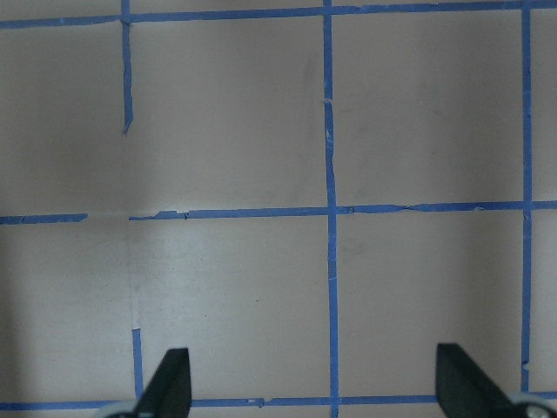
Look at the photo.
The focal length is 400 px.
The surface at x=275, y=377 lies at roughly 20 in from the camera.
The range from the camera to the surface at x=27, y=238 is 20 in.
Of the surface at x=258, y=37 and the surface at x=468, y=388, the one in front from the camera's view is the surface at x=468, y=388.
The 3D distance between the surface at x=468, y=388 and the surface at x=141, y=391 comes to 19 in.
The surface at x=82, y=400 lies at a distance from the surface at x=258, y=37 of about 20 in.
